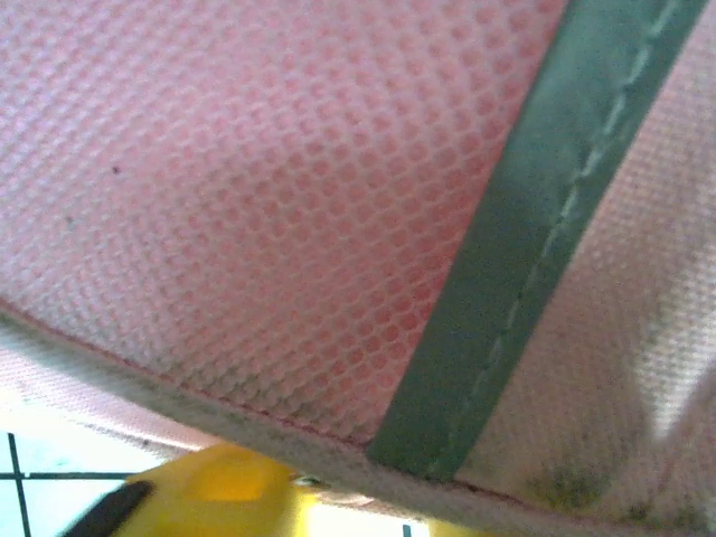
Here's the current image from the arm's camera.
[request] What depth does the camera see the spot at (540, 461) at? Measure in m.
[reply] 0.069m
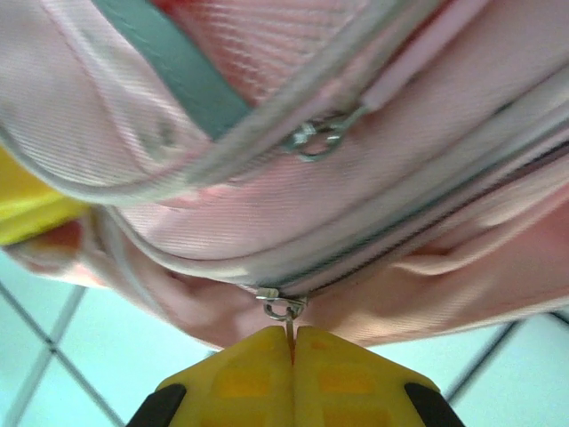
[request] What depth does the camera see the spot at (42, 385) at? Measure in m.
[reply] 0.241m
